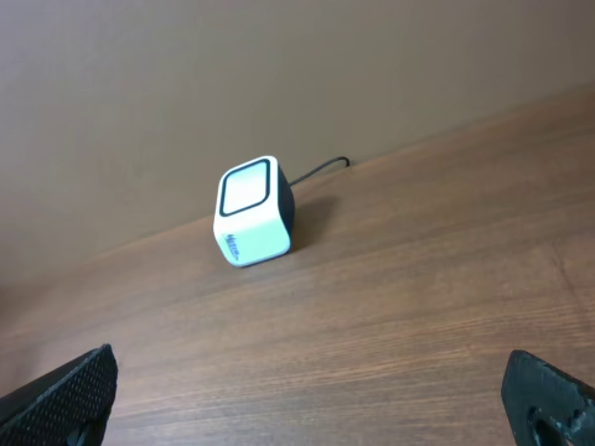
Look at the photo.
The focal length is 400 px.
Please give distance of the point at (238, 52) from the point at (180, 185). Report lengths in m. -> 0.249 meters
camera to the point at (238, 52) distance pls
Report lengths in m. -> 0.560 meters
Distance, the point at (455, 100) to the point at (212, 280) (m)? -> 0.407 meters
Report the depth value at the point at (212, 280). Report lengths in m. -> 0.516 meters
